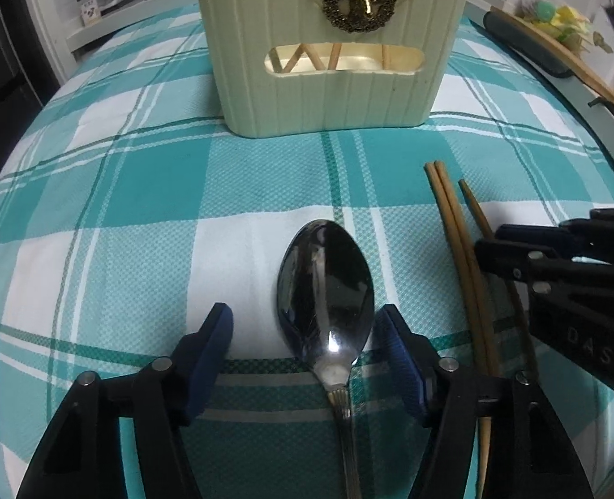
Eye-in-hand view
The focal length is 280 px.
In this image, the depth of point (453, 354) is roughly 11 centimetres.
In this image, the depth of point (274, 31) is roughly 11 centimetres.
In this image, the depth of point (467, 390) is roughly 6 centimetres.
